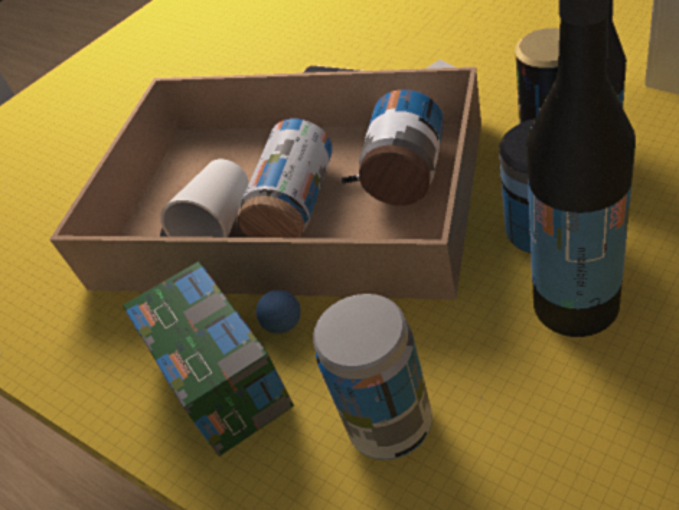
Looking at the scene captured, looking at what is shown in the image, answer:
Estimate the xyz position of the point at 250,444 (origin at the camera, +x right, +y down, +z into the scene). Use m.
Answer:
(-0.072, 0.155, 0.617)

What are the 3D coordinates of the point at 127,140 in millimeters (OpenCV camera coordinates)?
(-229, -126, 840)

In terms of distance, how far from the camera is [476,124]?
2.593ft

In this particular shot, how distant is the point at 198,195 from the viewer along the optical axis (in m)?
0.718

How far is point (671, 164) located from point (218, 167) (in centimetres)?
46.2

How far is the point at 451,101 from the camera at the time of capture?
81.6cm

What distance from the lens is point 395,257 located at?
64.3 cm

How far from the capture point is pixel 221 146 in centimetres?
90.2

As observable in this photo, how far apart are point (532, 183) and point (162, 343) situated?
1.040 feet

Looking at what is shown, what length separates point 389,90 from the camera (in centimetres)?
82.4

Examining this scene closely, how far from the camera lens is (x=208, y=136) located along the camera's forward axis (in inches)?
36.29

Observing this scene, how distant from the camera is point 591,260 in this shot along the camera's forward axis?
0.540 metres

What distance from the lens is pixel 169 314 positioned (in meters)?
0.627

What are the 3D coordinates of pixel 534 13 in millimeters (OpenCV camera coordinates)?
(260, -324, 966)
